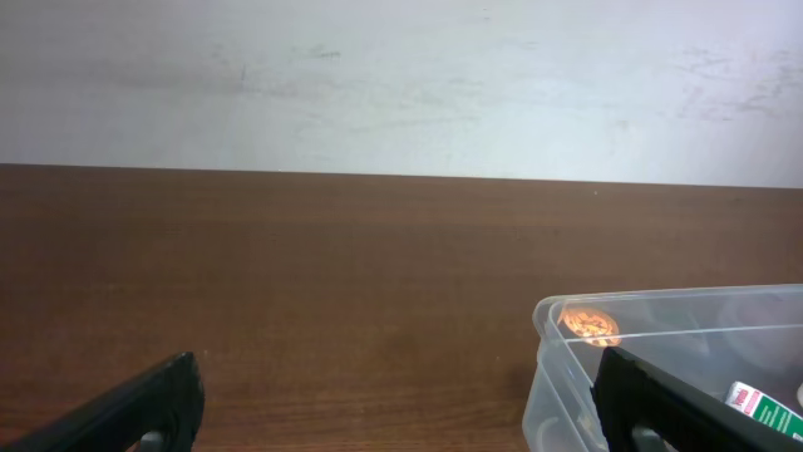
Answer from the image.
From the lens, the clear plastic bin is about 278 millimetres away.
